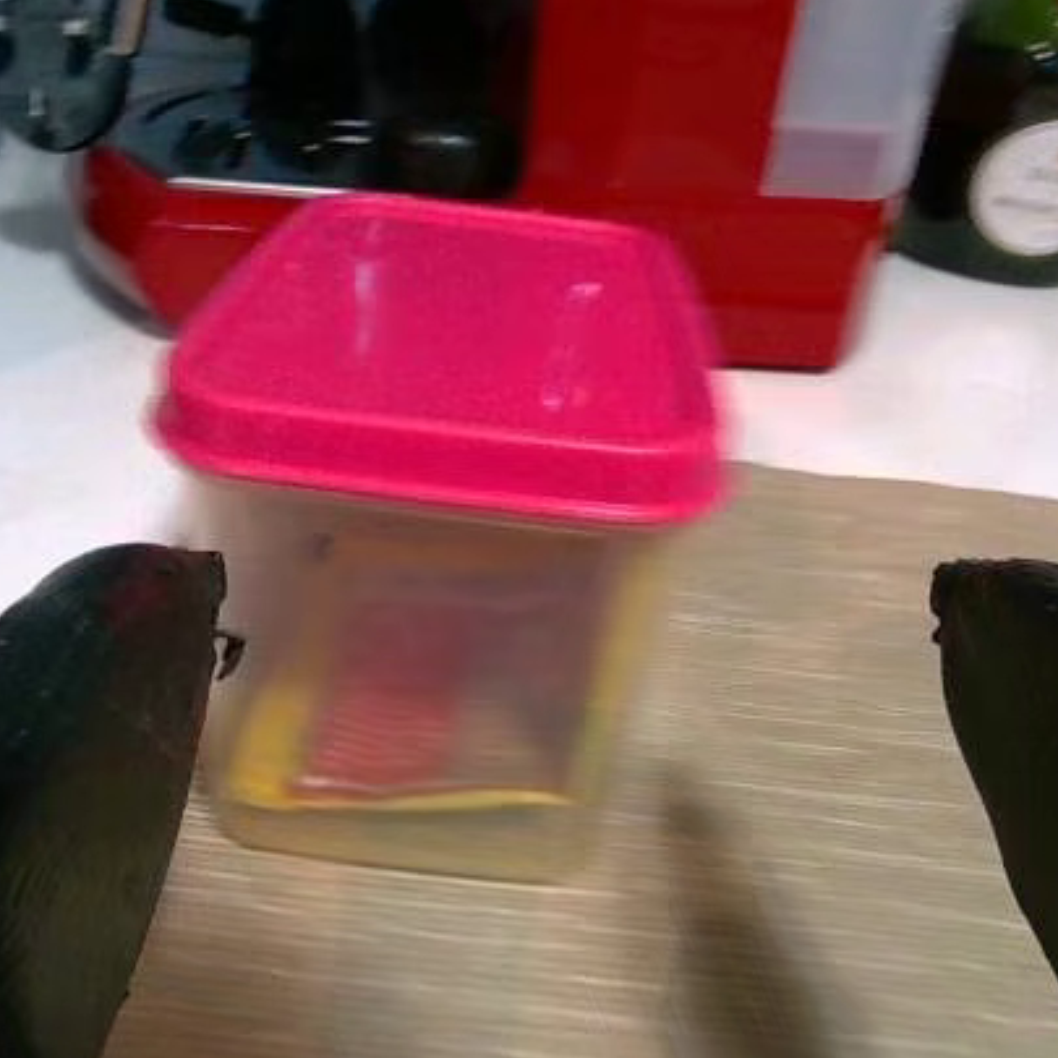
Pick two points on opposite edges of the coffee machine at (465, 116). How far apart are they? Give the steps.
Actual size ≈ 28.1 cm
Edge pixels: (1, 116), (923, 116)
Size in the image = 923 - 1 = 922 px
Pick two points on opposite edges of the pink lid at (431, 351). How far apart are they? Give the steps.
Actual size ≈ 7.1 cm
Edge pixels: (189, 323), (708, 384)
Size in the image = √((708 - 189)² + (384 - 323)²) = 523 px
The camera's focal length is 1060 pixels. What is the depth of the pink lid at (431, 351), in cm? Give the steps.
Distance from the camera = focal length × actual size / size in the image = 1060 × 7.1 / 523 = 14.4 cm
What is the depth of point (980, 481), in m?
0.295
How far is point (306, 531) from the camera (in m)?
0.126
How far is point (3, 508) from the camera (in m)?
0.231
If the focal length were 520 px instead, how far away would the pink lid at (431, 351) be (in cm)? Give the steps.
Distance from the camera = focal length × actual size / size in the image = 520 × 7.1 / 523 = 7.1 cm
